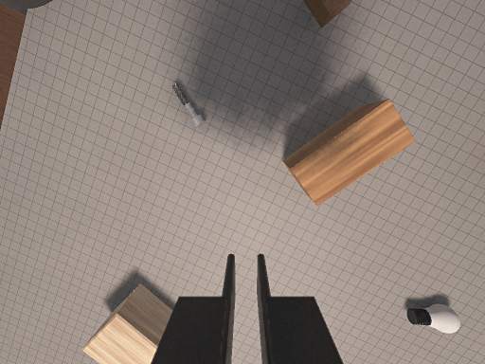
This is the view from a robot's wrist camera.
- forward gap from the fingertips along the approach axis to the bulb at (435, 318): 8 cm
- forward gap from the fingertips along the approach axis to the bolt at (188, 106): 9 cm
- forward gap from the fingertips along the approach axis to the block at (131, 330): 6 cm
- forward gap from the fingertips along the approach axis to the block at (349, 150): 5 cm
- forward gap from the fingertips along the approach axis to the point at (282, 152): 10 cm
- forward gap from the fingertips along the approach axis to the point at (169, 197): 10 cm
